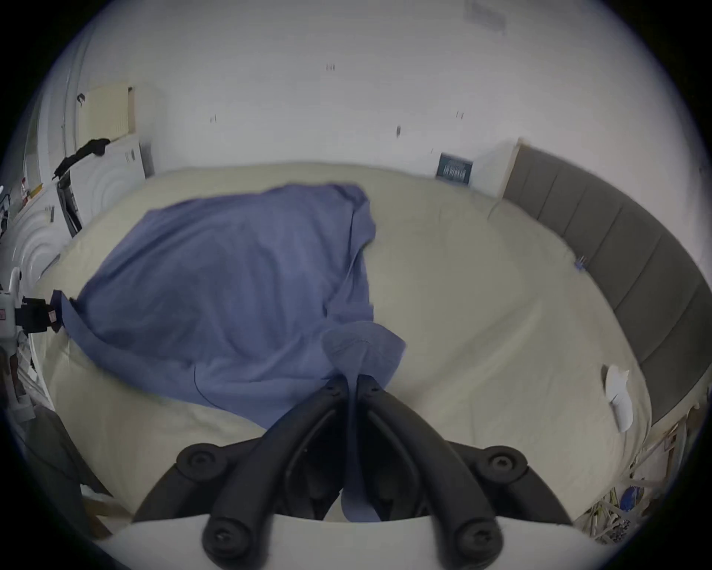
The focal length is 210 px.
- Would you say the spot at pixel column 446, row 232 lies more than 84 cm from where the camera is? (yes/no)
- No.
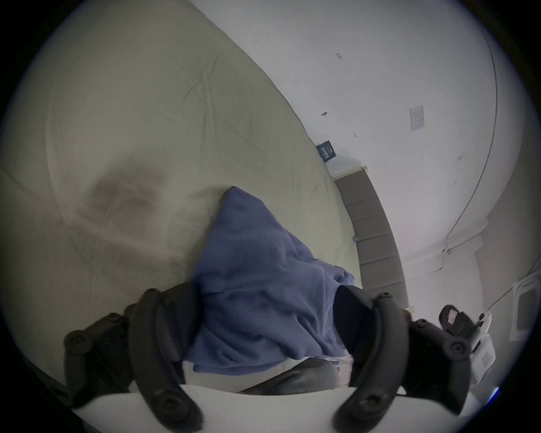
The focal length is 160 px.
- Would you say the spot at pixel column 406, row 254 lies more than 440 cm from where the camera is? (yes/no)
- No.
